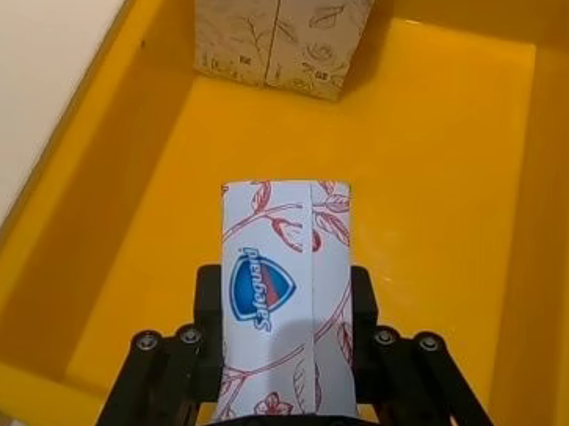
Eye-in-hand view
Estimate depth: the spot at 166,91. (in cm) Round it. Answer in JSON.
Answer:
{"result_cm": 27}
Tell me the distance between the small yellow bin at 492,119 and the red-marked carton at 281,268. (in cm) Round it. Answer in JSON.
Answer:
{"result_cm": 17}
Which is the closer of the two, the red-marked carton at 281,268 or the small yellow bin at 492,119? Answer in JSON.
Answer:
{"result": "red-marked carton"}
Is the spot at 265,63 more remote from the camera than the spot at 355,425? Answer in JSON.
Answer:
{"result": true}
the depth at the spot at 234,149? (in cm) Round it. Answer in JSON.
Answer:
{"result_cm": 28}
